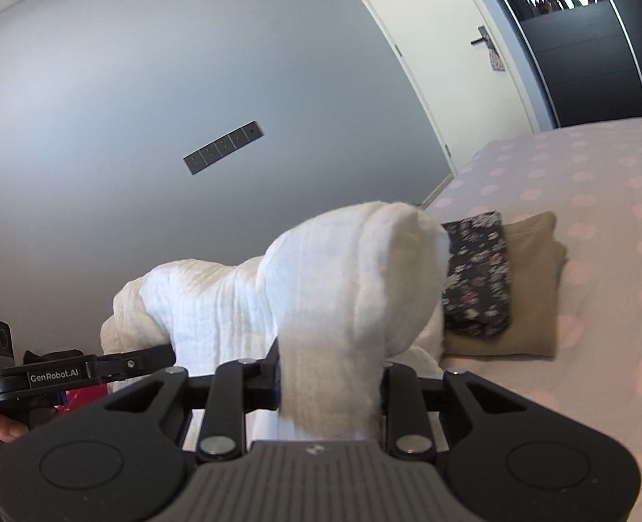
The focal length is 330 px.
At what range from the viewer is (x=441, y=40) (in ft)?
6.289

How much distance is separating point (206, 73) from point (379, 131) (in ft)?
3.739

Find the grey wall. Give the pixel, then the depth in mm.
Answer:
(144,115), 1287 mm

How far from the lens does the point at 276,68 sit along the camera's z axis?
165.2 cm

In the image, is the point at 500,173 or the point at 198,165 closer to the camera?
the point at 500,173

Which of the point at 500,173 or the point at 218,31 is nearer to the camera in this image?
the point at 500,173

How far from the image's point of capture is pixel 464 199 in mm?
1056

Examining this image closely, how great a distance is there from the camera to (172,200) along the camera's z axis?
4.527ft

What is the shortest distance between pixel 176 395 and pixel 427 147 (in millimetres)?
2552

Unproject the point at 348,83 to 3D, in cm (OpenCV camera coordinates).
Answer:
(17.9, -113.5, 192.6)

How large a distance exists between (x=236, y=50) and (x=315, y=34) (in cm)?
59.1

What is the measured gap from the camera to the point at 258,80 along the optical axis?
5.238 feet

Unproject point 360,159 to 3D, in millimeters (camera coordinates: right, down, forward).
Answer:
(241, -617, 1963)

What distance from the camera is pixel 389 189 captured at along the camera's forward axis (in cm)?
208.4

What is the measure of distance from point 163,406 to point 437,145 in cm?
268.1

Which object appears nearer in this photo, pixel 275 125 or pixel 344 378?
pixel 344 378

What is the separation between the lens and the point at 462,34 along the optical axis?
5.856 feet

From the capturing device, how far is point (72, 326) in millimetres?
1115
